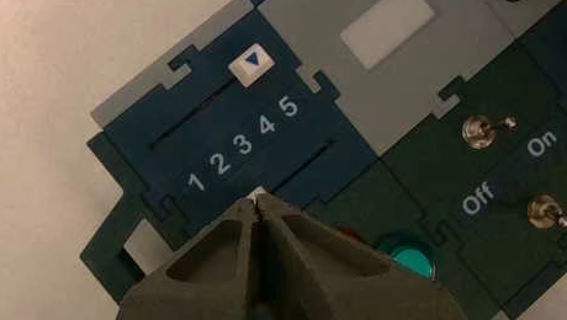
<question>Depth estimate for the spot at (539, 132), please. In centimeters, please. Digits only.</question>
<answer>29.8</answer>
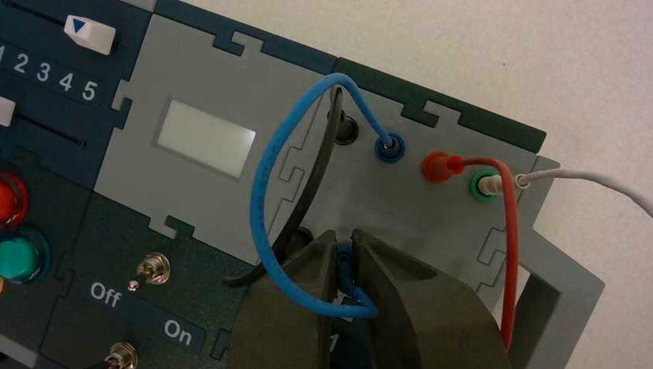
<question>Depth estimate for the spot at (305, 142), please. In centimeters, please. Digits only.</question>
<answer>16.0</answer>
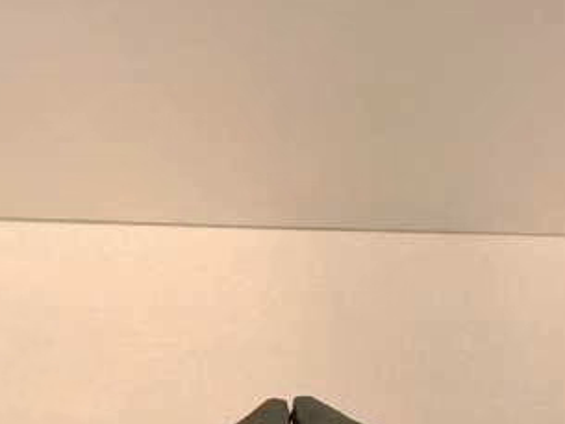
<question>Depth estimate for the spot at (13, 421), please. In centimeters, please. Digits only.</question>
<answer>52.5</answer>
